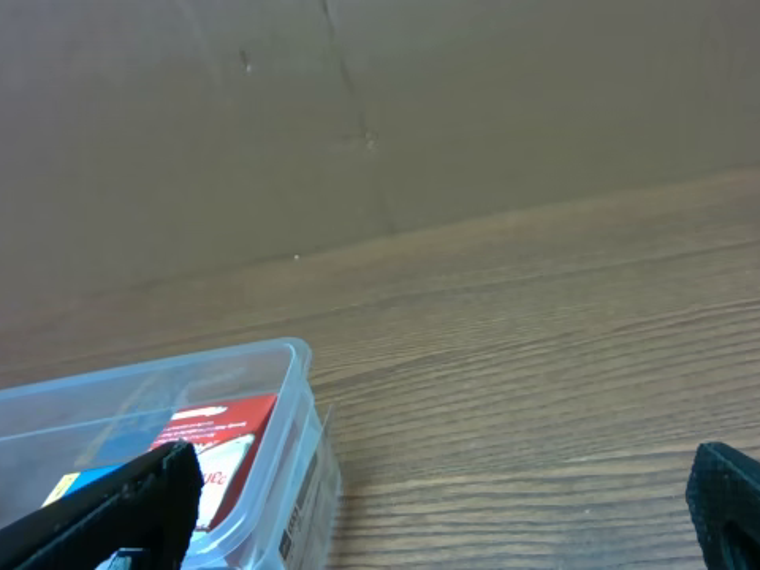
Operator: Please say whether the container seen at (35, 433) lies to the right of the robot's hand.
Robot: No.
Operator: How far to go forward till I'm level with the container?
Robot: ~183 millimeters.
